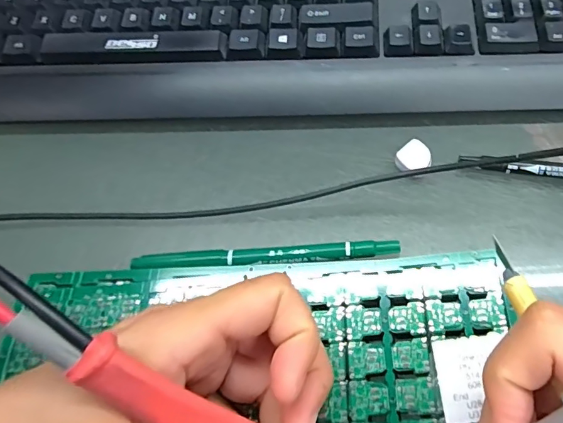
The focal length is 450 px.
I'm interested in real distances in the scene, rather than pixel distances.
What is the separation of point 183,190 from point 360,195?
0.344 feet

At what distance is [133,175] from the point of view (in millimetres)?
295

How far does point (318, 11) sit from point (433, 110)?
98mm

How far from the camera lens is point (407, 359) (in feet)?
0.659

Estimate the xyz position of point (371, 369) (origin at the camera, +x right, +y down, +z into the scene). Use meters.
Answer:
(0.041, 0.068, 0.203)

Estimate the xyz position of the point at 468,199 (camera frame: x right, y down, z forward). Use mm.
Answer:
(108, -7, 244)

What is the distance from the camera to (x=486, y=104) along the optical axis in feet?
0.830

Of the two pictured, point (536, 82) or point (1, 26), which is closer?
point (536, 82)

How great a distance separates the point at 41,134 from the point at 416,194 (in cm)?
24.3

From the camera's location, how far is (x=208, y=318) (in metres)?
0.162

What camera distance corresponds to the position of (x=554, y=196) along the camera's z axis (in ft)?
0.767

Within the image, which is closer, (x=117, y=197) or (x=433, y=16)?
(x=433, y=16)

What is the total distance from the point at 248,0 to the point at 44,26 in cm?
12.9

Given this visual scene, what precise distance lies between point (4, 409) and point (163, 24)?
0.739 feet

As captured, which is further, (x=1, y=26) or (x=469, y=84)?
(x=1, y=26)

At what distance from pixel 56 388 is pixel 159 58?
0.674ft

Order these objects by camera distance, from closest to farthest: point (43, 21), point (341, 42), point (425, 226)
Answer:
point (425, 226)
point (341, 42)
point (43, 21)

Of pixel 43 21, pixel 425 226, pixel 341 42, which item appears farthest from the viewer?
pixel 43 21

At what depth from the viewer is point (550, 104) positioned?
0.248 meters

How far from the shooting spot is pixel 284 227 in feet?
0.858

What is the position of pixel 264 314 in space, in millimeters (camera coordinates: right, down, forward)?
(-4, 35, 168)

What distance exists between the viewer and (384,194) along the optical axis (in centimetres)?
25.6

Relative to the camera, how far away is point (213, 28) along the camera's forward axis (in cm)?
28.9
